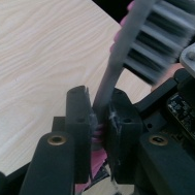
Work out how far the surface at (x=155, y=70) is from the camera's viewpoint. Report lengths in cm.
8.2 cm.
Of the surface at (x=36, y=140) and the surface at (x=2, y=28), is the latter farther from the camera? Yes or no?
Yes.
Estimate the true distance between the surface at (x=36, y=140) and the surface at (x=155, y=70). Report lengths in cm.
17.9 cm.
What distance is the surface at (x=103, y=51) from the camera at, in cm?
39.0 cm.
